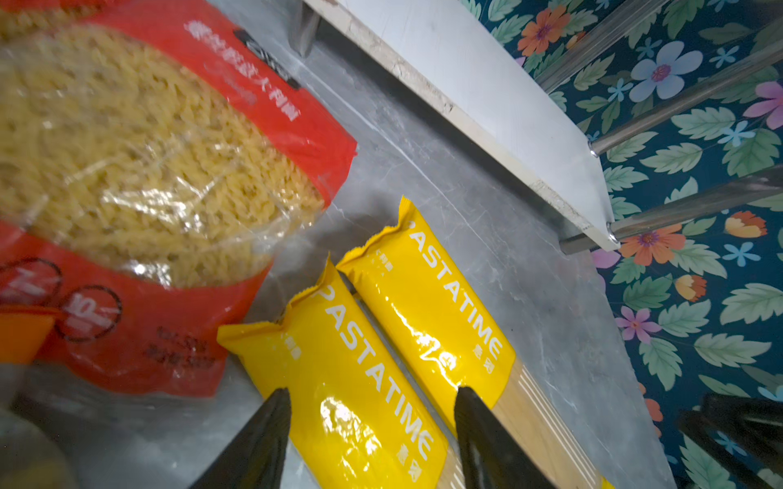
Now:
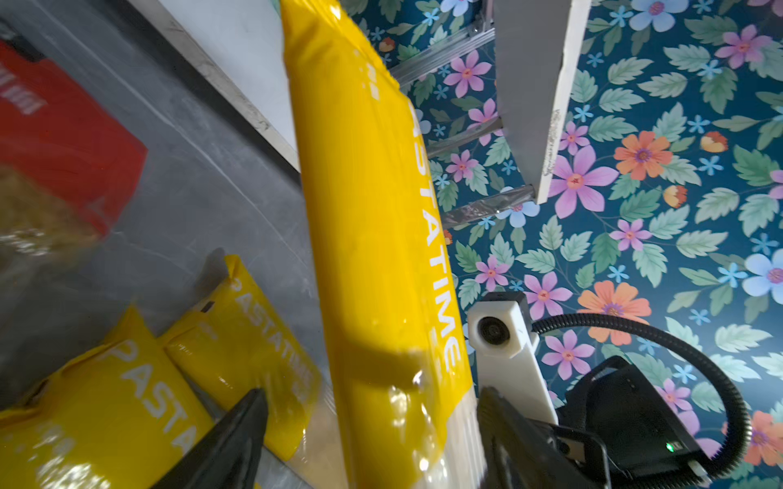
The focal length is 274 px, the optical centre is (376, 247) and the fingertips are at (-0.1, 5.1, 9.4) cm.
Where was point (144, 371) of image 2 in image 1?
[340, 310]
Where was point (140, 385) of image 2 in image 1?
[338, 320]
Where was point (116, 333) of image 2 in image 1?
[321, 279]
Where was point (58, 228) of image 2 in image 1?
[304, 194]
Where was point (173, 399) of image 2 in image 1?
[363, 338]
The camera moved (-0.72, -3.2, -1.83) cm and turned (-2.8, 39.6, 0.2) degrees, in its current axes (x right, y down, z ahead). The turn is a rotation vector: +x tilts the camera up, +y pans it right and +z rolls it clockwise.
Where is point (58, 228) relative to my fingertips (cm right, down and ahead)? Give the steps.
Match in image 1: (304, 194)
Lens distortion: small
Without the rotation = (304, 194) rotated by (2.8, -39.6, -0.2) degrees = (-11, 140)
Shift in y = 140 - 228 = -88 px
Pixels from centre = 140 - 247 = -107 px
Depth = (focal length * move down - pixels from centre * move ahead) / shift = (274 * (-3.2) - (-107) * (-1.83)) / (-88) = (-876.8 - 195.81) / (-88) = -1072.61 / (-88) = 12.2 cm
Right of the camera = (x - centre x) * depth / focal length = (58 - 376) * 12.2 / 274 = -14.2 cm
Down from the camera = (y - centre y) * depth / focal length = (228 - 247) * 12.2 / 274 = -0.8 cm
From the fingertips = (right, down, depth) - fingertips = (-14.2, -0.8, 12.2) - (-0.1, 5.1, 9.4) = (-14.1, -5.9, 2.8) cm
If I closed now, would that point be between the fingertips? no
